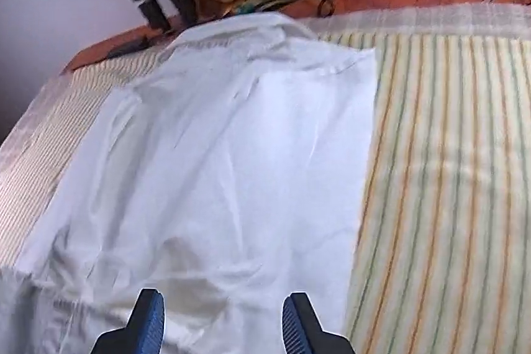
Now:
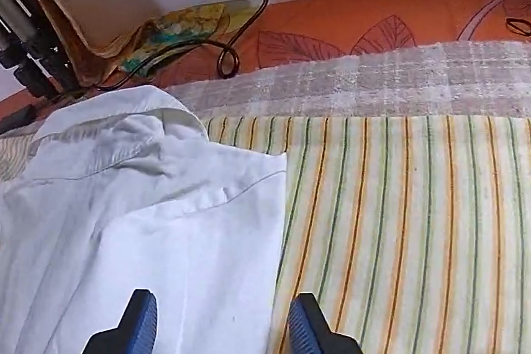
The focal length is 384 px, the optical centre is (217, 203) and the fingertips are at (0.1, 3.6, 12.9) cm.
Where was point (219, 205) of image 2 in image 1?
[332, 75]
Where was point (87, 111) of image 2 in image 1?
[218, 28]
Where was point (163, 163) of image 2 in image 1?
[291, 53]
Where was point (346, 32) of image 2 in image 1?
out of view
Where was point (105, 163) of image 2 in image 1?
[240, 57]
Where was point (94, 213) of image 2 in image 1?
[234, 86]
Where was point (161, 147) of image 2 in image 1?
[289, 44]
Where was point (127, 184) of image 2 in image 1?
[262, 66]
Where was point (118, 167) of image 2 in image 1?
[252, 58]
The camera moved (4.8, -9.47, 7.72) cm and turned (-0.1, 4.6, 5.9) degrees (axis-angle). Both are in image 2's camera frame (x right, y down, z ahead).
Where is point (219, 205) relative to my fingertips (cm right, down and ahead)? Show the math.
In image 1: (332, 75)
Lens distortion: too large to triangulate
Depth by eye ≈ 16.8 cm
Right of the camera = (x − centre x) × depth ÷ focal length = (219 − 217) × 16.8 ÷ 384 = 0.1 cm
Down from the camera = (y − centre y) × depth ÷ focal length = (205 − 203) × 16.8 ÷ 384 = 0.1 cm
From the fingertips = (right, down, depth) − fingertips = (0.1, 0.1, 16.8) − (0.1, 3.6, 12.9) = (0.0, -3.5, 3.9) cm
Between the fingers? no
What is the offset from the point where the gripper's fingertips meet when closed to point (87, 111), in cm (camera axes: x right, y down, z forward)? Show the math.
In image 1: (218, 28)
Lens distortion: too large to triangulate
Depth by eye ≈ 24.1 cm
Right of the camera ≈ -8.7 cm
Down from the camera ≈ -6.1 cm
From the fingertips = (right, down, depth) − fingertips = (-8.7, -6.1, 24.1) − (0.1, 3.6, 12.9) = (-8.8, -9.7, 11.2) cm
Between the fingers? no
